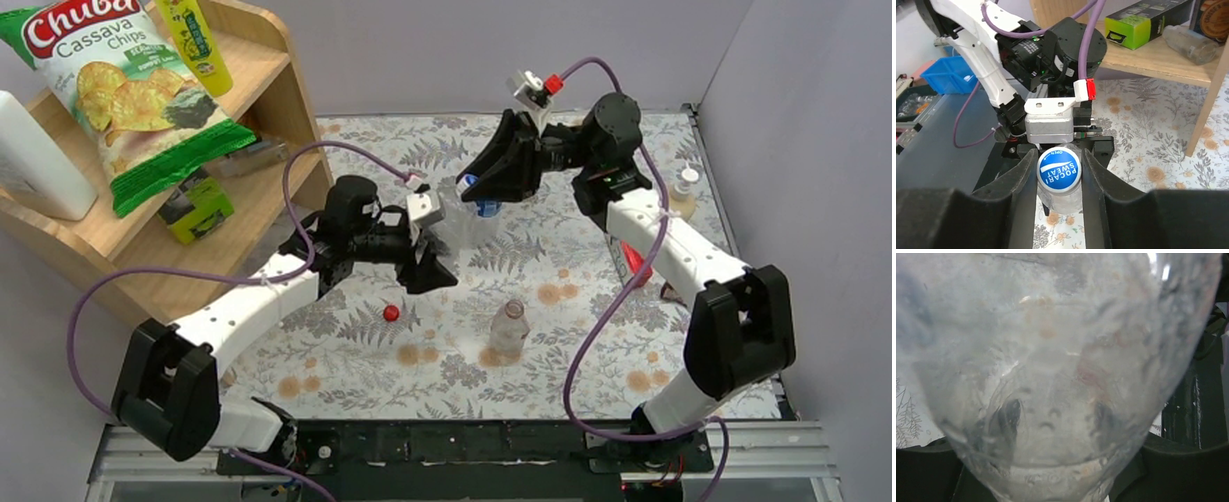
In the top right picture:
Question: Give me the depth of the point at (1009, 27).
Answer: Relative to the camera, the point at (1009, 27) sits at a depth of 29.6 cm.

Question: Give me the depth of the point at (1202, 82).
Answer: Relative to the camera, the point at (1202, 82) sits at a depth of 34.2 cm.

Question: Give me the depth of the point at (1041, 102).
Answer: Relative to the camera, the point at (1041, 102) sits at a depth of 19.0 cm.

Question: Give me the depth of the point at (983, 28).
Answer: Relative to the camera, the point at (983, 28) sits at a depth of 29.7 cm.

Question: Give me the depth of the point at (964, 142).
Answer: Relative to the camera, the point at (964, 142) sits at a depth of 69.1 cm.

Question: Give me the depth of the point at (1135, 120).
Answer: Relative to the camera, the point at (1135, 120) sits at a depth of 59.2 cm.

